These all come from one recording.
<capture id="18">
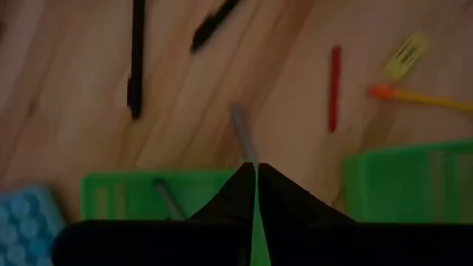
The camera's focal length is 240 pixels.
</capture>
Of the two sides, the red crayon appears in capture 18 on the right.
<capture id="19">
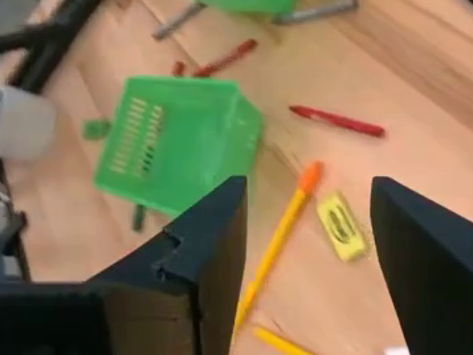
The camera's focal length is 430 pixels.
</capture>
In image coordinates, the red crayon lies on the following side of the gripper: right.
